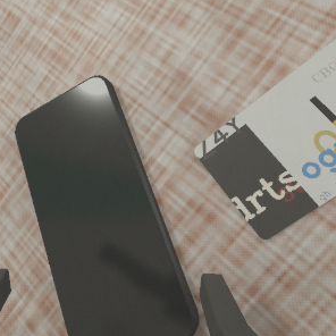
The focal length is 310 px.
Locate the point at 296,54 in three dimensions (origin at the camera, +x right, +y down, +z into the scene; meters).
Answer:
(0.059, -0.053, 0.153)

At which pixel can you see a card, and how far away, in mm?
(317, 134), 146 mm

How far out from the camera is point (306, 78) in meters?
0.150

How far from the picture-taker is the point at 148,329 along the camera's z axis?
14.7 cm

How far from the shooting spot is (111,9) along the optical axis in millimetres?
183

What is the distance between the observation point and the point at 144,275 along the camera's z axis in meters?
0.150

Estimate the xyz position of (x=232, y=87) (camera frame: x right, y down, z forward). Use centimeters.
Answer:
(3.1, -4.0, 15.9)

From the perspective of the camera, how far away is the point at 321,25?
0.152 meters

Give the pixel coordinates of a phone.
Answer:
[102,227]

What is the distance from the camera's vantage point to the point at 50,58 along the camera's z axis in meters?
0.191

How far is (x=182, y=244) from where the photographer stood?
0.156 meters

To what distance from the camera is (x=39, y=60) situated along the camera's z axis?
193 mm
